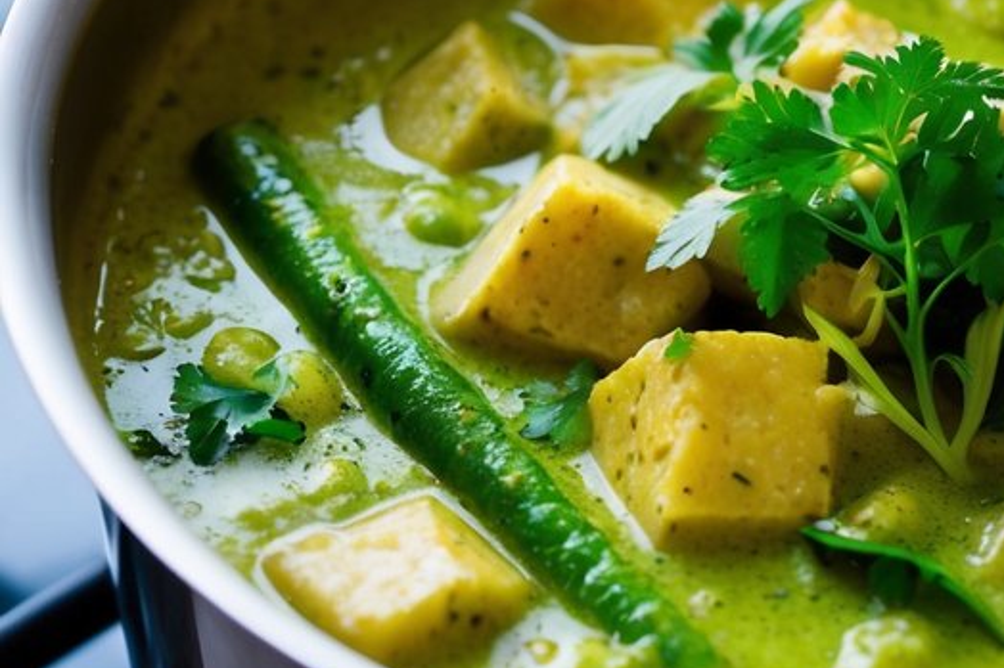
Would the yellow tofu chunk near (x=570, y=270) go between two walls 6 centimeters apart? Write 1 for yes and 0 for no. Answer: 1
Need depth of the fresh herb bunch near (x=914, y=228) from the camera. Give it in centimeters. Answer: 54.3 centimeters
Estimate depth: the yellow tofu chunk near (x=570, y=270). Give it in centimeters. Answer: 56.5 centimeters
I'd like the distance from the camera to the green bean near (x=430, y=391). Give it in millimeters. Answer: 560 millimeters
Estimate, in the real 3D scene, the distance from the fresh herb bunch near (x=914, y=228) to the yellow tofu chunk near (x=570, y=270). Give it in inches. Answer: 2.0 inches
